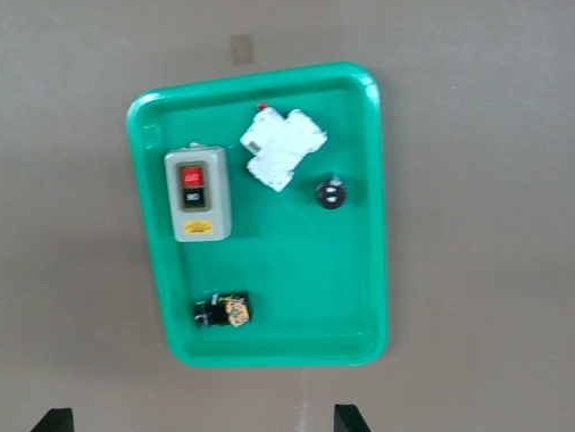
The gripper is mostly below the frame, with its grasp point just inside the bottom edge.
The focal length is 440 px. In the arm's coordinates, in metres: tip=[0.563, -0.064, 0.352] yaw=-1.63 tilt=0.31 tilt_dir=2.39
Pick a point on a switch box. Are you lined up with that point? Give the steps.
Switch box: pixel (197, 174)
Going straight down, the gripper lands at: (287, 204)
Error right in the picture ≈ -0.090 m
Error up in the picture ≈ 0.040 m
Picture right, in the arm's axes = (cos(yaw), sin(yaw)) = (cos(-1.63), sin(-1.63)) = (-0.059, -0.998)
Picture up, in the arm's axes = (-sin(yaw), cos(yaw)) = (0.998, -0.059)
Move = error right × picture right + error up × picture up = -0.090 × (-0.059, -0.998) + 0.040 × (0.998, -0.059) = (0.045, 0.087) m
New position = tip + move = (0.563, -0.064) + (0.045, 0.087) = (0.608, 0.023) m
Distance to move = √(0.045² + 0.087²) = 0.098 m
Lined up (within 0.02 m)? 0.098 ≥ 0.02, so no
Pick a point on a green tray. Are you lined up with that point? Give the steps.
Green tray: pixel (307, 260)
Going straight down, the gripper lands at: (287, 204)
Error right in the picture ≈ 0.024 m
Error up in the picture ≈ -0.067 m
Picture right, in the arm's axes = (cos(yaw), sin(yaw)) = (cos(-1.63), sin(-1.63)) = (-0.059, -0.998)
Picture up, in the arm's axes = (-sin(yaw), cos(yaw)) = (0.998, -0.059)
Move = error right × picture right + error up × picture up = 0.024 × (-0.059, -0.998) + (-0.067) × (0.998, -0.059) = (-0.068, -0.020) m
New position = tip + move = (0.563, -0.064) + (-0.068, -0.020) = (0.495, -0.084) m
Distance to move = √((-0.068)² + (-0.020)²) = 0.071 m
Lined up (within 0.02 m)? 0.071 ≥ 0.02, so no
